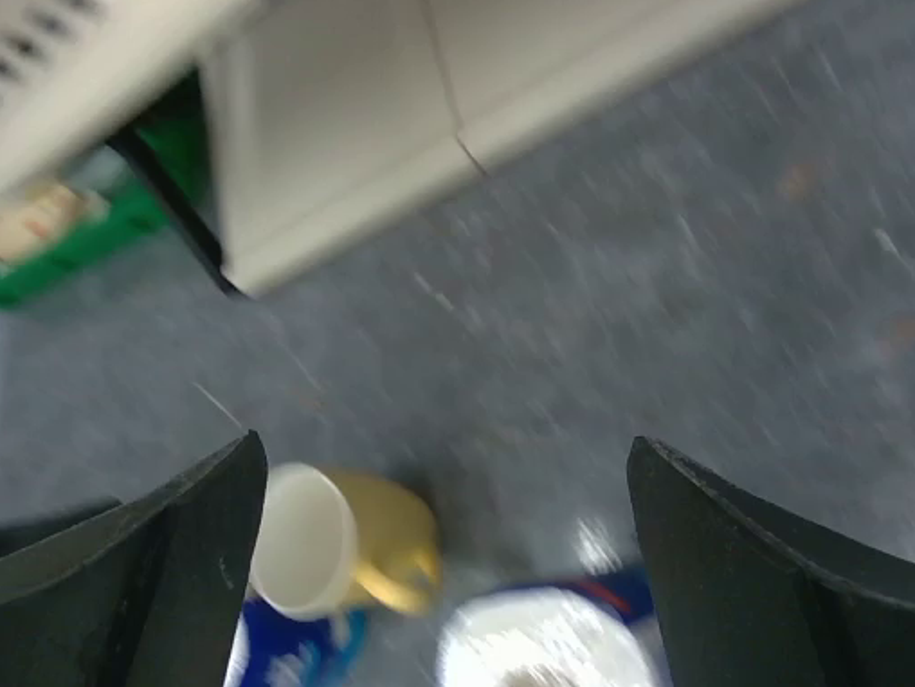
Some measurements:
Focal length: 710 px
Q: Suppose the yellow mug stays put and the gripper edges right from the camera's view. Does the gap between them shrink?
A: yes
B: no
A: B
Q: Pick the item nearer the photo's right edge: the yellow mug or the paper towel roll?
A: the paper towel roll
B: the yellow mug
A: A
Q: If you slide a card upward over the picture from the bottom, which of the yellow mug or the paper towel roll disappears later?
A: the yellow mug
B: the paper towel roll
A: A
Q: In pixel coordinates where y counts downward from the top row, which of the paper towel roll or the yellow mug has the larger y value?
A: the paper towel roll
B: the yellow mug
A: A
